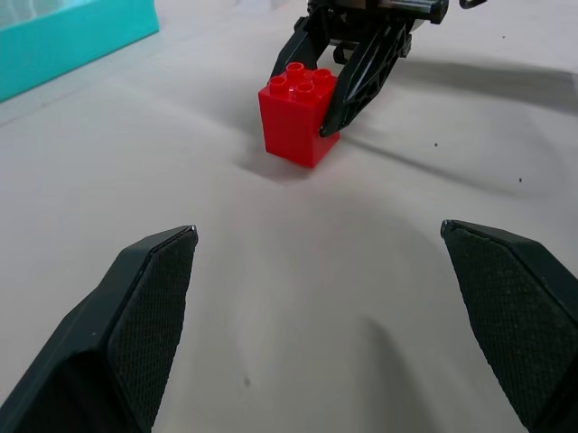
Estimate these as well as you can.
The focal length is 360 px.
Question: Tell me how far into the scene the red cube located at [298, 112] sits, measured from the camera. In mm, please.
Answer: 172 millimetres

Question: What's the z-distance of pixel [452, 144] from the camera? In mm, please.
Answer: 201 millimetres

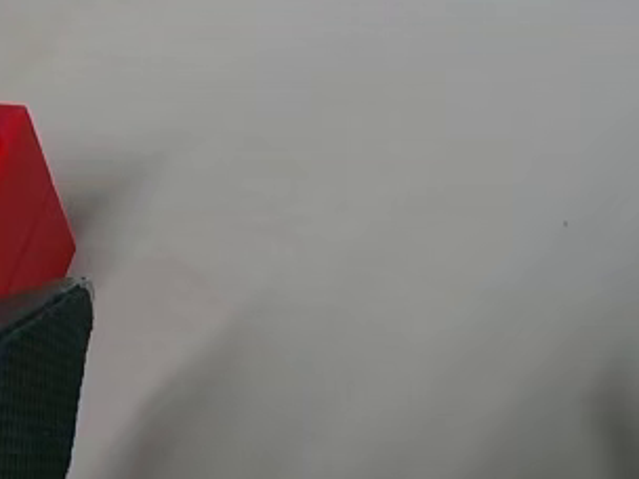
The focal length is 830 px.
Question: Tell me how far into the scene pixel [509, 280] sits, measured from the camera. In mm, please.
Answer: 148 millimetres

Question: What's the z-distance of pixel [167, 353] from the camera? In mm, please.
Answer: 140 millimetres

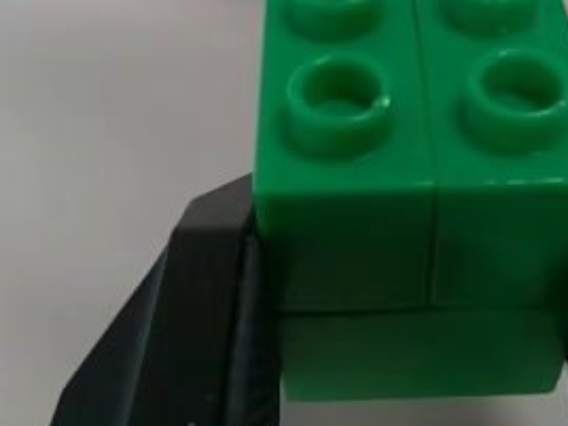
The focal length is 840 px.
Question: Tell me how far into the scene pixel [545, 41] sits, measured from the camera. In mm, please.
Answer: 84 millimetres

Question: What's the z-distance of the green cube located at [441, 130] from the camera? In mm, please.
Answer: 77 millimetres

